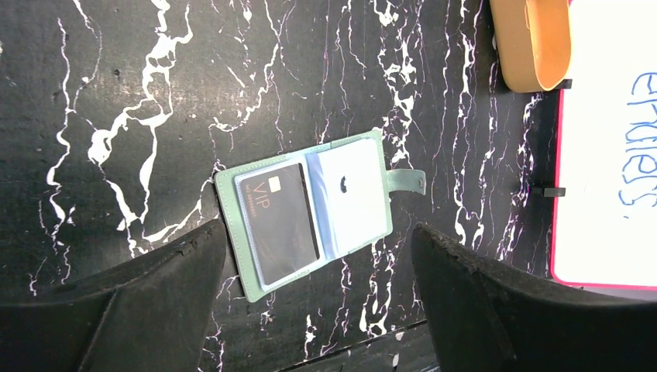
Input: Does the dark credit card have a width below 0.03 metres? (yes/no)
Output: No
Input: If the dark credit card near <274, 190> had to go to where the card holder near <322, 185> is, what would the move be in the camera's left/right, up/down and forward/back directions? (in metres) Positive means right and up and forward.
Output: (+0.036, +0.004, +0.020)
